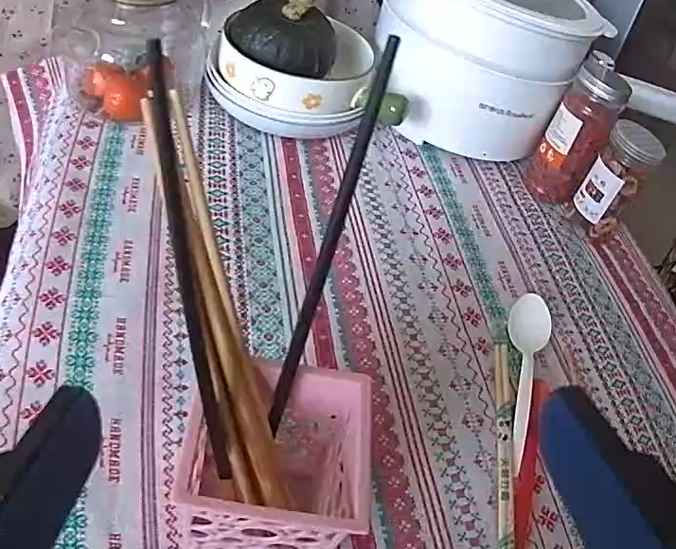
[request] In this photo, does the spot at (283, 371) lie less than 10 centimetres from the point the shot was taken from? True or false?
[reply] false
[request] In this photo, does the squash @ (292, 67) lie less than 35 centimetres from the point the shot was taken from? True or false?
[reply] false
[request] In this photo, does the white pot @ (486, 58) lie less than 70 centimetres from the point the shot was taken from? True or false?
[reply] true
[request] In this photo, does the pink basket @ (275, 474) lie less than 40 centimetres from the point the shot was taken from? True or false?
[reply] true
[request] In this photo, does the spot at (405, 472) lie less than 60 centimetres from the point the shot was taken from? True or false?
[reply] true
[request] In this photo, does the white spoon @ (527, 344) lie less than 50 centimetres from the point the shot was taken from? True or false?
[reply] true
